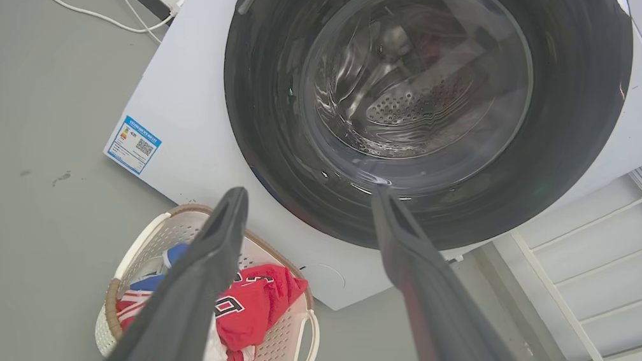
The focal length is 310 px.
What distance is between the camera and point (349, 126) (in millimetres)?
510

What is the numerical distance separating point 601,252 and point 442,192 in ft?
4.834

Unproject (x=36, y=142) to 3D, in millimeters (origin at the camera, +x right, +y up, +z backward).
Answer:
(-503, 68, -539)

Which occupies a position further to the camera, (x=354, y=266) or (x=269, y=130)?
(x=354, y=266)

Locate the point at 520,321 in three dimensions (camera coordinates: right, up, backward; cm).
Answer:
(99.0, -70.0, -152.8)

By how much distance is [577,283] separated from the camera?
1469 mm

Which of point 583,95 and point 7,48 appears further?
point 7,48

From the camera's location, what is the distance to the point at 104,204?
56.2 cm

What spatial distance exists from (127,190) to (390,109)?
1.686 feet

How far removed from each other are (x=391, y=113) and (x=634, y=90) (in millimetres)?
311

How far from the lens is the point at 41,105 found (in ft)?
1.909

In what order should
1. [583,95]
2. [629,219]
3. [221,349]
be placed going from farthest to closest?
[629,219], [221,349], [583,95]

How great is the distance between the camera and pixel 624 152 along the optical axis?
1.384 ft

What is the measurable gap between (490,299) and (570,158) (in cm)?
141.3

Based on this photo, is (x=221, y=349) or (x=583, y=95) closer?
(x=583, y=95)

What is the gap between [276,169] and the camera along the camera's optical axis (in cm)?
48.9

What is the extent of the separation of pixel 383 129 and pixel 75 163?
0.557m

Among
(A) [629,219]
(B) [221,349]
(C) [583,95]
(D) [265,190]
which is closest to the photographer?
(C) [583,95]

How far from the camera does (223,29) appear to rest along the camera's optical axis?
16.20 inches

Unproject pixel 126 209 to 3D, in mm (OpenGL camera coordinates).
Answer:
(-362, -54, -581)

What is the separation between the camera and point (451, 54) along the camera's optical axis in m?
0.411

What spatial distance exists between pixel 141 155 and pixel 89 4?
59.0 cm

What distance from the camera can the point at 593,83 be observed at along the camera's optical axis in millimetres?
343
